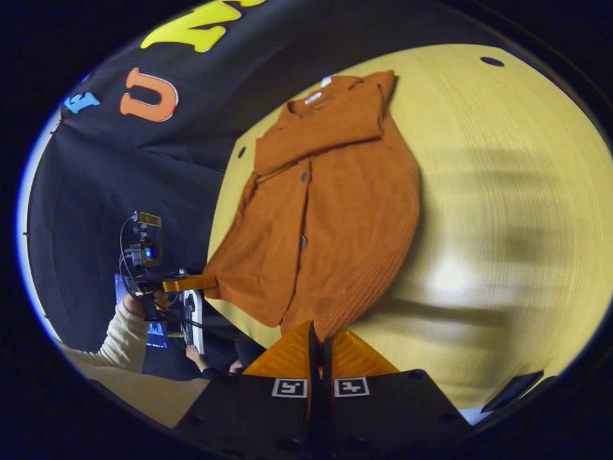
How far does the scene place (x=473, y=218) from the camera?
15.6cm

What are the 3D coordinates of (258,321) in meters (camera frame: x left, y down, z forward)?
(0.101, 0.209, 0.372)

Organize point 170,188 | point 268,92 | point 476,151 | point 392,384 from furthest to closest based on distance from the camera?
point 170,188, point 268,92, point 476,151, point 392,384

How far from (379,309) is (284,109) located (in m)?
0.57

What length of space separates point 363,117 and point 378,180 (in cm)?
13.1

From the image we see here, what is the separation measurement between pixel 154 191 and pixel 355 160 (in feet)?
3.62

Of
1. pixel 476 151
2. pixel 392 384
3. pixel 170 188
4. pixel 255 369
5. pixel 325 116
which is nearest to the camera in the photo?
pixel 392 384

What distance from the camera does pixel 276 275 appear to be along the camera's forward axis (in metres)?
0.35

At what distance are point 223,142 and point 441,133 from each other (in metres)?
0.90

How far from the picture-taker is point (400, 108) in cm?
24.8

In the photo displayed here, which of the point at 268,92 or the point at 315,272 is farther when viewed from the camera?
the point at 268,92

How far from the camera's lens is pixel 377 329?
0.20m

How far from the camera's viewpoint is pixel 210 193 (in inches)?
40.50

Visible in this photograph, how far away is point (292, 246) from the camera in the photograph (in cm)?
32.6

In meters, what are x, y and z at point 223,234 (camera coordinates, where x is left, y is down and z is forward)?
(0.272, 0.014, 0.628)

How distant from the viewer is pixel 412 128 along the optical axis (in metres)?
0.23

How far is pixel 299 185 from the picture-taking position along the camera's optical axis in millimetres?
358

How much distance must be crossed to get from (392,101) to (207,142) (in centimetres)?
83.5

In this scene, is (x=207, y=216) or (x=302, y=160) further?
(x=207, y=216)

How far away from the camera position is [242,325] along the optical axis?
1.438ft

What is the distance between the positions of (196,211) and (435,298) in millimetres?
1207

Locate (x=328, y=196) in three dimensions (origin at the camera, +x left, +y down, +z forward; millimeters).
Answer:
(-33, -58, 308)

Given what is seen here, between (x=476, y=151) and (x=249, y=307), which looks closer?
(x=476, y=151)
